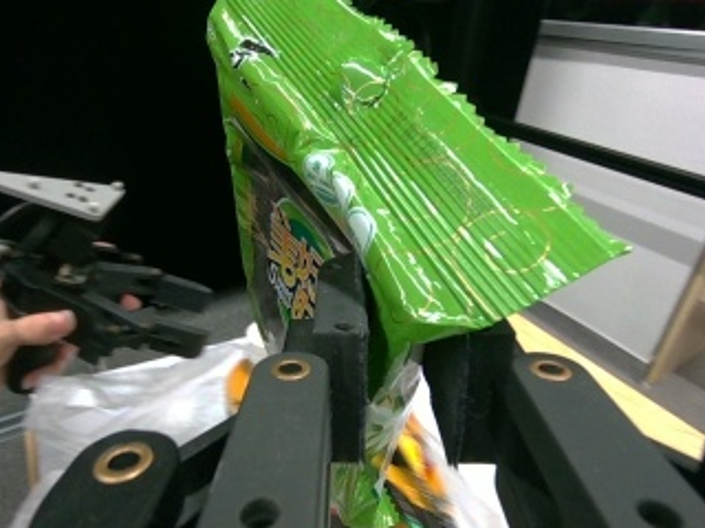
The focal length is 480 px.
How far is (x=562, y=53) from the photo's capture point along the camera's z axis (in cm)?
140.7

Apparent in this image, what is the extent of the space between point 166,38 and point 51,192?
919mm

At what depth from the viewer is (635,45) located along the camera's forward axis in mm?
1254

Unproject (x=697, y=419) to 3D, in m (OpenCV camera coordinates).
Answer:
(0.966, 0.435, 1.337)

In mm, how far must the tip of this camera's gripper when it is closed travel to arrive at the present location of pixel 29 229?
287

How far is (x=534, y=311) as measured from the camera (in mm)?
1714

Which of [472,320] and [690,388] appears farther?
[690,388]

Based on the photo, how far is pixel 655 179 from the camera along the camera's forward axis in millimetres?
1050

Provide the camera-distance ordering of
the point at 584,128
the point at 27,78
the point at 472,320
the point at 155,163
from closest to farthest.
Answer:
the point at 472,320
the point at 27,78
the point at 155,163
the point at 584,128

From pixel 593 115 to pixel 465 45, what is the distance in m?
0.42

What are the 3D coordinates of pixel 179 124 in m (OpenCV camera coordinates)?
(-0.422, -0.342, 1.163)

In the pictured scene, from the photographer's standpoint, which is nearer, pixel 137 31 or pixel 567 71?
pixel 137 31

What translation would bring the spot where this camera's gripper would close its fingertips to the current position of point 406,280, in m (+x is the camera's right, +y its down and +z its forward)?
(0.001, -0.004, -0.030)

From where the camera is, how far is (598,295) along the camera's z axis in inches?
59.65

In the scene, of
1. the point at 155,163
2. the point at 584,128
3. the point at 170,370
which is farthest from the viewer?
the point at 584,128

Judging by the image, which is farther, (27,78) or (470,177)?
(27,78)

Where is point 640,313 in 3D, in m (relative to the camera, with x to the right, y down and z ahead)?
(0.858, 0.148, 1.426)

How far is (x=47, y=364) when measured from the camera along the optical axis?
0.32 meters

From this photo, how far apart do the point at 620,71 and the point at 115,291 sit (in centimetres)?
142.2

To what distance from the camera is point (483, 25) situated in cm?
134.6

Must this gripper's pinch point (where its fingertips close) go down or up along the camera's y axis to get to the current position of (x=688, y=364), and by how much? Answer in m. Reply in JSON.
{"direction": "down", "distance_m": 0.319}

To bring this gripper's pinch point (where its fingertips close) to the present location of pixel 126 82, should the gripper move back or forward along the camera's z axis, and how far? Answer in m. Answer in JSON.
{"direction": "forward", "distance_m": 0.946}

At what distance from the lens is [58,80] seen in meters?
0.98

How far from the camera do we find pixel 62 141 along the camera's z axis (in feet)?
3.42

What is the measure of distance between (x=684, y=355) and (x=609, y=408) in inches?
70.56

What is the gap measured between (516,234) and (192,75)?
120.7cm

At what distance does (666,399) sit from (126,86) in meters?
1.67
